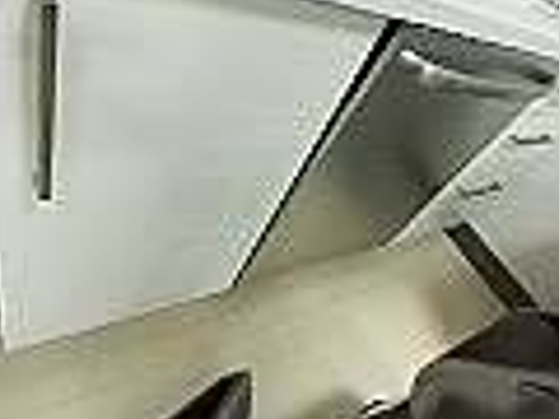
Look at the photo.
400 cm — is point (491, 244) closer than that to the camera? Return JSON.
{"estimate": true}

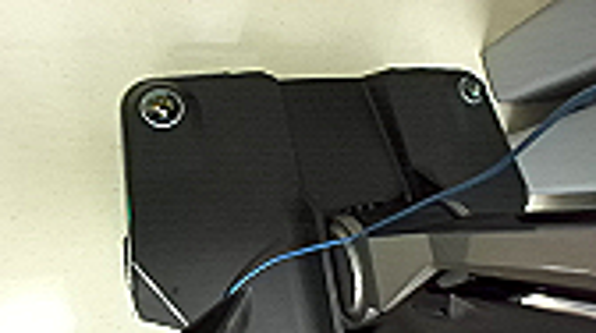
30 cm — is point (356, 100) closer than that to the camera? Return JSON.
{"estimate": false}

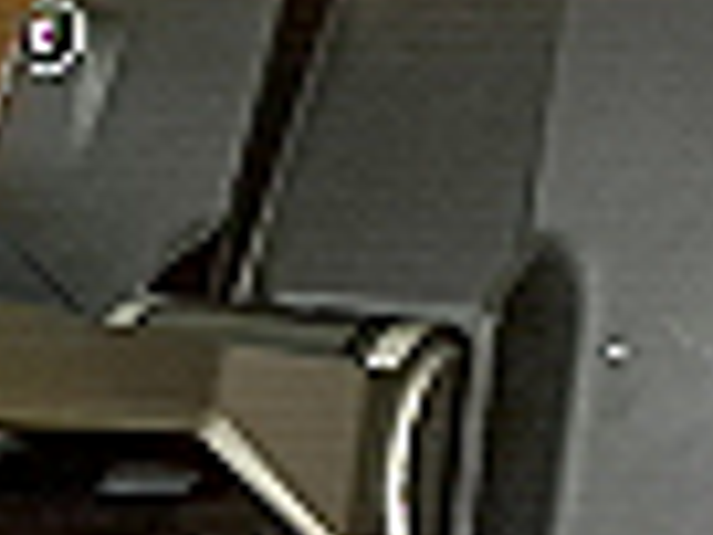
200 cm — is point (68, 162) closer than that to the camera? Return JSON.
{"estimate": true}

